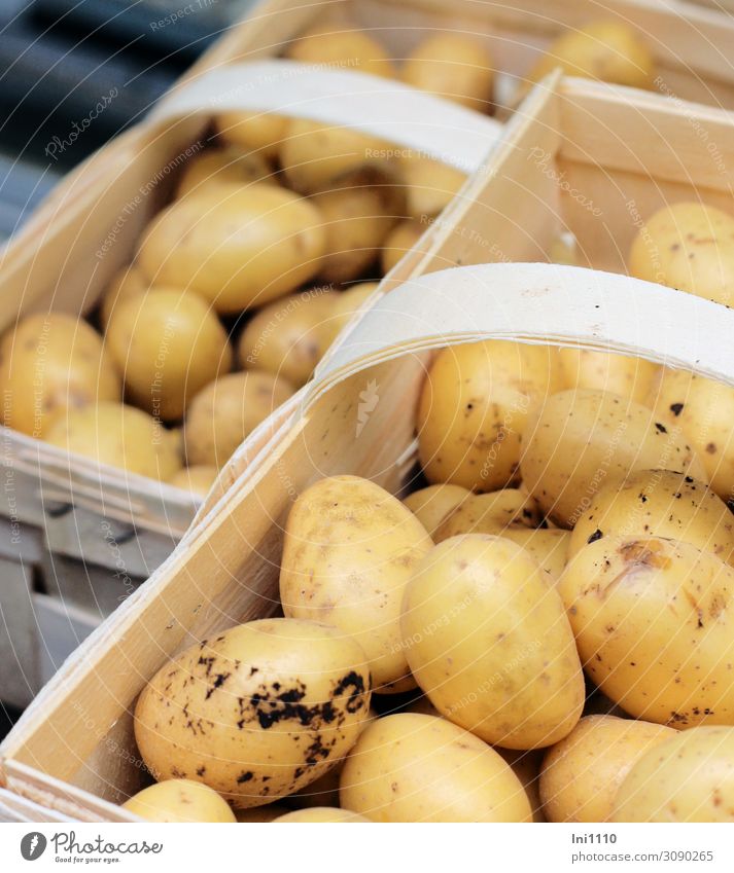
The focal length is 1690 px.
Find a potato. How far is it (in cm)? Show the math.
Position in the image: (254, 708)
Opposite edges: (139, 746), (368, 674)
Size in the image = sqrt((368 - 139)**2 + (746 - 674)**2) = 240 px
Physical size ~ 7.2 cm
Distance from the camera = focal length * physical size / size in the image = 1690 * 7.2 / 240 = 50.7 cm
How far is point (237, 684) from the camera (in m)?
0.504
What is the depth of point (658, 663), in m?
0.516
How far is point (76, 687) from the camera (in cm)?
51.0
